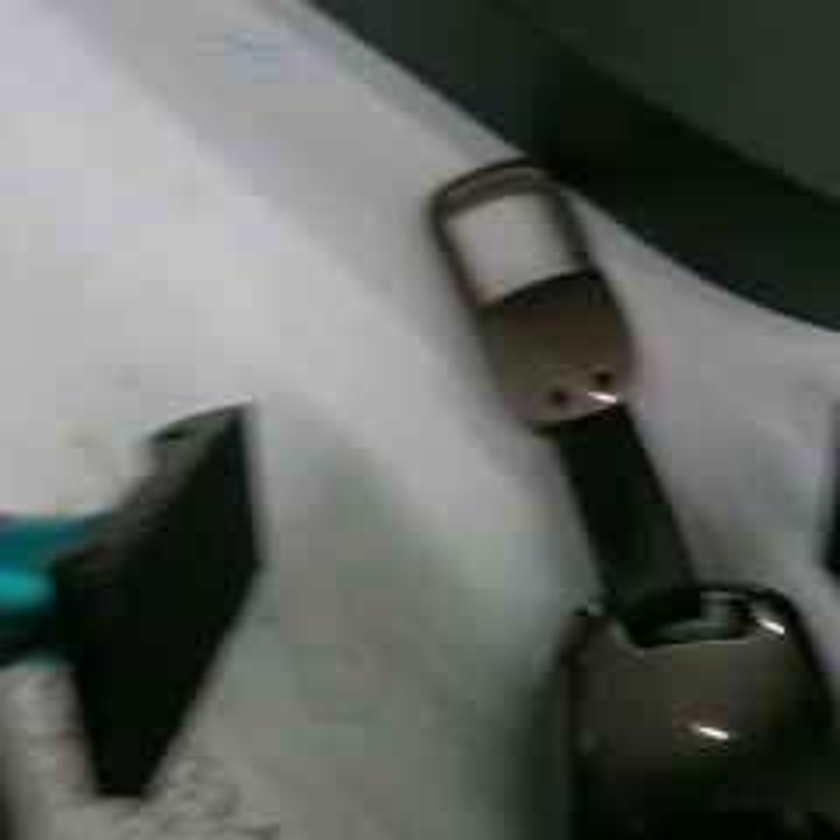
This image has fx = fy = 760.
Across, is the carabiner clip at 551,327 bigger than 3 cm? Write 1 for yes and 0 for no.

0

